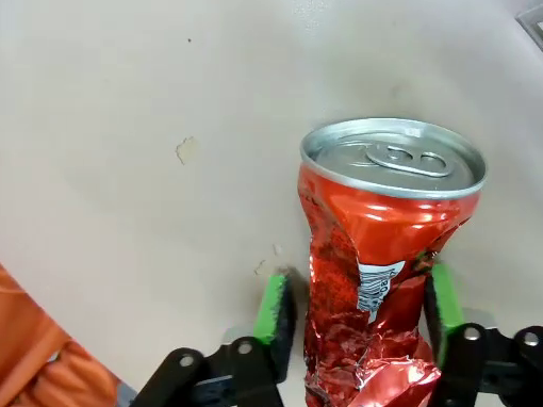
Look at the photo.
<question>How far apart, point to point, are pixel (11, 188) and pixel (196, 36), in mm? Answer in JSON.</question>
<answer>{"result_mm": 157}</answer>
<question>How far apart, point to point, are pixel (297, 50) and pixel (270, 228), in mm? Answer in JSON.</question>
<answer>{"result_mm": 72}</answer>
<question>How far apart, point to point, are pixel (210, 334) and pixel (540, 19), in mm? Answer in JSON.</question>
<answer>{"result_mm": 206}</answer>
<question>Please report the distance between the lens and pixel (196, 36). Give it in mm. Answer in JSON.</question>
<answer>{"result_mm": 132}</answer>
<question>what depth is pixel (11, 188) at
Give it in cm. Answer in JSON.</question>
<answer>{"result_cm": 19.9}</answer>
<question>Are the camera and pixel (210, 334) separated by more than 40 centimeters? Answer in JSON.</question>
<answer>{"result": false}</answer>
